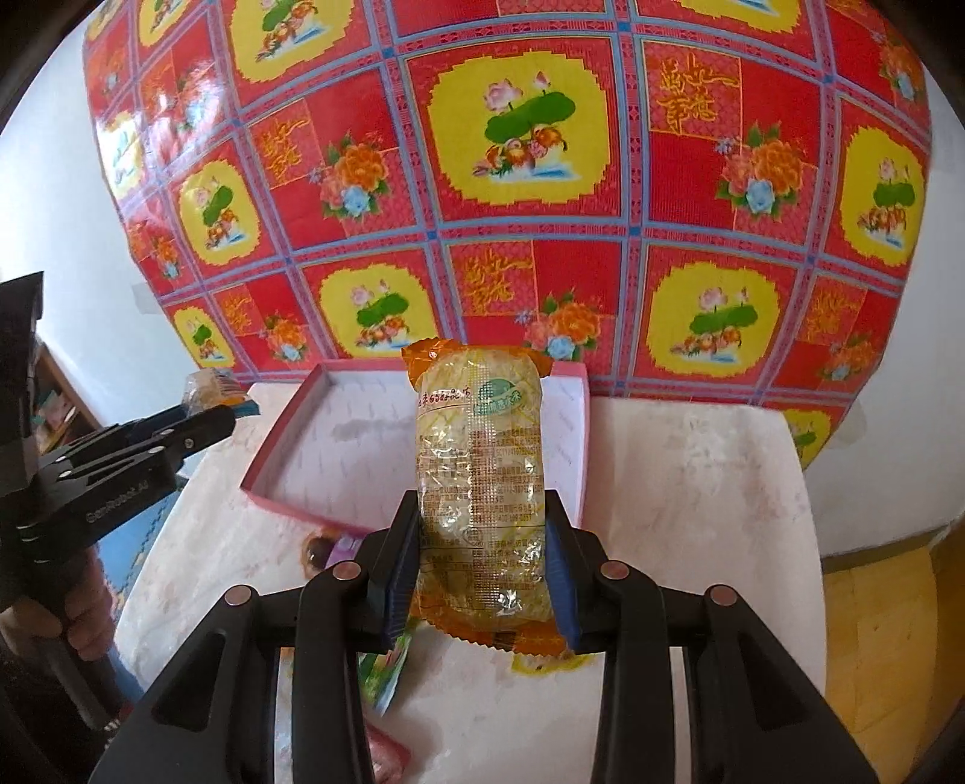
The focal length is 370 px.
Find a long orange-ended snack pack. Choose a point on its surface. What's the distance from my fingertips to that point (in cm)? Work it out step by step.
Where the fingertips would meet: at (486, 506), depth ≈ 12.9 cm
Long orange-ended snack pack: at (483, 471), depth ≈ 10.5 cm
Ahead = object depth - fingertip depth = 10.5 - 12.9 = -2.4 cm
Right of the fingertips ≈ -0.1 cm
Down from the fingertips ≈ -1.7 cm
Total distance = √(ahead² + right² + down²) = √((-2.4)² + (-0.1)² + (-1.7)²) = 2.9 cm
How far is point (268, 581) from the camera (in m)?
0.238
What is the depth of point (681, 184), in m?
0.187
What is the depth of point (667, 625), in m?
0.060
